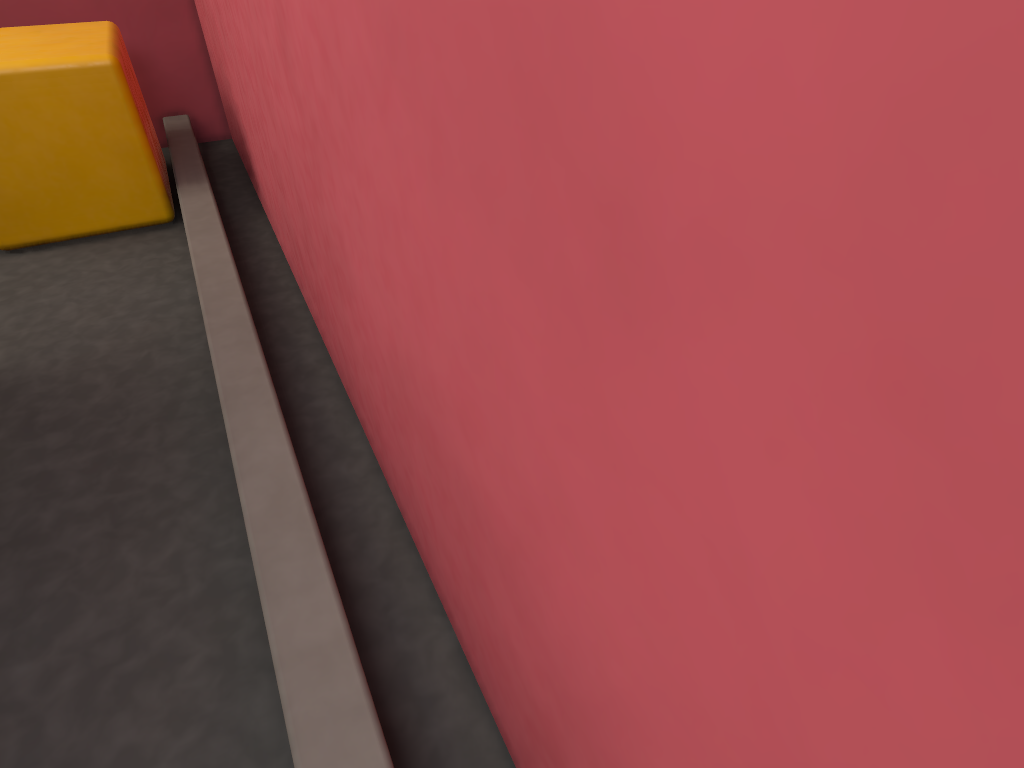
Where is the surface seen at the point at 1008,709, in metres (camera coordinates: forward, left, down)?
(0.155, -0.125, 0.082)

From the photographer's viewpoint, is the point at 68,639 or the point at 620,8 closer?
the point at 620,8

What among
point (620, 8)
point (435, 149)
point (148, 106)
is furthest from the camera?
point (148, 106)

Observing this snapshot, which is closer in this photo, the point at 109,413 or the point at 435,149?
the point at 435,149

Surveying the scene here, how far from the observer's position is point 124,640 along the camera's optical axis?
3.010 feet

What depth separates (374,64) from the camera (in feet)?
1.600

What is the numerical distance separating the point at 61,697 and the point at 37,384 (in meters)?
0.807

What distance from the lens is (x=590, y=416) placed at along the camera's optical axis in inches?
12.58

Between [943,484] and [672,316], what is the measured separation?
106 mm

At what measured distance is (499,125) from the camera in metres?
0.320

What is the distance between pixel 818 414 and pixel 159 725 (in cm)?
96.5

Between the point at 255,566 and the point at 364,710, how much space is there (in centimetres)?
27.6

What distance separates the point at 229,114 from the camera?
2361 mm

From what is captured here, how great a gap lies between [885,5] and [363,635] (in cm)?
96.5

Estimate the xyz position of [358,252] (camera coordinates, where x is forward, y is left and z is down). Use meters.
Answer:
(0.772, 0.192, -0.165)

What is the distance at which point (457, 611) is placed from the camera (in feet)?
2.814

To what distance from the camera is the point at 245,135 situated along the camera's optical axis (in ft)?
6.316

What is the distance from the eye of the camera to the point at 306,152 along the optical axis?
0.923 metres

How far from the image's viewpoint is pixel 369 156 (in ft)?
1.919

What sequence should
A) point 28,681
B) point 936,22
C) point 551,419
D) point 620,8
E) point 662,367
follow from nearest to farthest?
point 936,22 < point 620,8 < point 662,367 < point 551,419 < point 28,681

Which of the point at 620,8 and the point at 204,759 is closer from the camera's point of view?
the point at 620,8

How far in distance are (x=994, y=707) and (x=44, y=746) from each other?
1.054 meters

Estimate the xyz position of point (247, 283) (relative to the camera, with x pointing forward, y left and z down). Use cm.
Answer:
(172.3, 73.9, -28.1)
